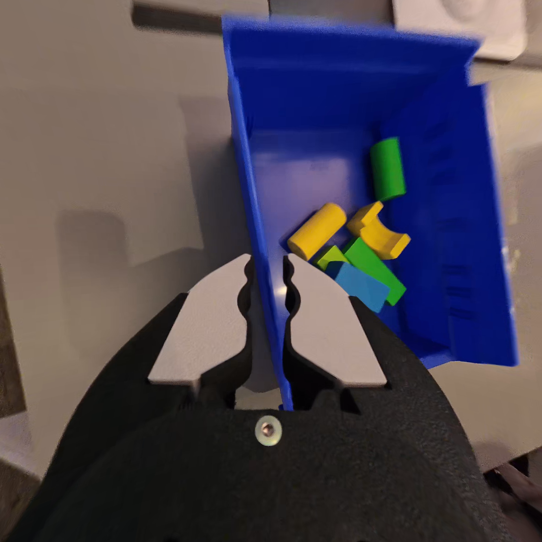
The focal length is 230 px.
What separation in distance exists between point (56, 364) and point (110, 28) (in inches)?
12.24

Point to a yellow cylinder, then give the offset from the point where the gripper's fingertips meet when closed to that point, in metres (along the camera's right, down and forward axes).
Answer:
(316,231), offset (0.047, -0.032, 0.084)

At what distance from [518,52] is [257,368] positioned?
0.574 m

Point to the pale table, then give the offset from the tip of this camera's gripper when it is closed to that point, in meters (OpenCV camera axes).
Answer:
(102, 146), offset (-0.155, -0.107, 0.066)

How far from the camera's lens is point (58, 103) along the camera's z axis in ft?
0.660

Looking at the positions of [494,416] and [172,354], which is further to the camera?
[494,416]

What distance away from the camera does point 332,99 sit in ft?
0.711

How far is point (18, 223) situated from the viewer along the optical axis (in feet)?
0.643

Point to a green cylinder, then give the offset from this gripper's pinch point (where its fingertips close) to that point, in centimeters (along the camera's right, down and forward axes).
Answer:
(387,168), offset (13.0, -10.5, 10.8)

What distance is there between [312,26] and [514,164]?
389 mm

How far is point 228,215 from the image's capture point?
0.239m

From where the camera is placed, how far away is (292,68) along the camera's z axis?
174 millimetres

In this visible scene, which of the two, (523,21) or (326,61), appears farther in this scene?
(523,21)

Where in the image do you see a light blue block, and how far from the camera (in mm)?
(362,286), 225 mm

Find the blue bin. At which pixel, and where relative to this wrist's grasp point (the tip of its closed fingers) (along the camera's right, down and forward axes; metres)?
(337, 96), offset (0.063, -0.156, 0.070)

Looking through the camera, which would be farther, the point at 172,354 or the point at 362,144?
the point at 362,144

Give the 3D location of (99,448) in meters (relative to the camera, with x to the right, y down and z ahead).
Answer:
(-0.037, 0.038, 0.049)

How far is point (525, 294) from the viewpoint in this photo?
1.145ft

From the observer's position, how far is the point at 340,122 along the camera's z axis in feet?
0.842

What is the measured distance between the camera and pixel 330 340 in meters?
0.075

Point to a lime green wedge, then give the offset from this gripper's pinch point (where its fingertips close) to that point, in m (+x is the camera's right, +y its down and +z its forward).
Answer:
(328, 258), offset (0.064, -0.006, 0.104)

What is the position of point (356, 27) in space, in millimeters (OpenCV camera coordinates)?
(58, -165, 155)

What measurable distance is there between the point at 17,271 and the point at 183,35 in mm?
270
